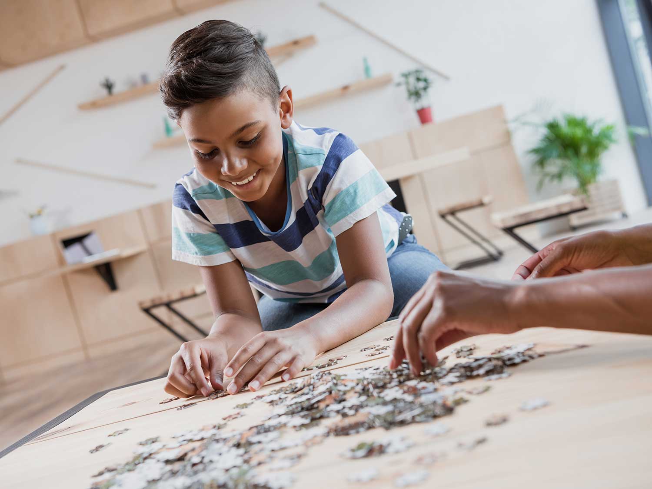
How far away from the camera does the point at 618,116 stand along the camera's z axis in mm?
5328

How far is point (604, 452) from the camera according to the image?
19.9 inches

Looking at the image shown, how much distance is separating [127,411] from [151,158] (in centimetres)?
506

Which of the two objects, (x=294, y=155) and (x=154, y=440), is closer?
(x=154, y=440)

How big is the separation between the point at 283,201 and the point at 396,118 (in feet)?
13.6

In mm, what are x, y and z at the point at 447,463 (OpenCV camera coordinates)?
(118, 212, 553)

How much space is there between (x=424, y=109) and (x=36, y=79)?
4.00 m

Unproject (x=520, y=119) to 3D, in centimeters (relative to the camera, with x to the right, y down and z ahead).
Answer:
(182, -117, 535)

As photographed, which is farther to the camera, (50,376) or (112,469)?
(50,376)

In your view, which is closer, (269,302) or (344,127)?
(269,302)

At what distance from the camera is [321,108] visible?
5.62m

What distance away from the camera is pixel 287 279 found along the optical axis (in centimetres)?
173

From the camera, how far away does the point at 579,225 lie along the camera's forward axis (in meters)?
5.15

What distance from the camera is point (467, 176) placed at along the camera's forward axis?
16.7 feet

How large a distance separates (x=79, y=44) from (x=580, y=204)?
5044 mm

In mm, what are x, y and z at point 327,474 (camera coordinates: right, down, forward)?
(1, 240, 597)

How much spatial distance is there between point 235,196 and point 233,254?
173mm

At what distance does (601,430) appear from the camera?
542 mm

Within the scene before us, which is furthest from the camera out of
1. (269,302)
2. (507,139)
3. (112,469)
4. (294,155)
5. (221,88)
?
(507,139)

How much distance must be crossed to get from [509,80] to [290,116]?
14.5ft

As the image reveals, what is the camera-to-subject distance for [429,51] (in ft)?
17.8

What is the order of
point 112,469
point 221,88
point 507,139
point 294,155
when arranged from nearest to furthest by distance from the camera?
point 112,469 → point 221,88 → point 294,155 → point 507,139

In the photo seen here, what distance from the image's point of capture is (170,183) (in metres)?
5.82
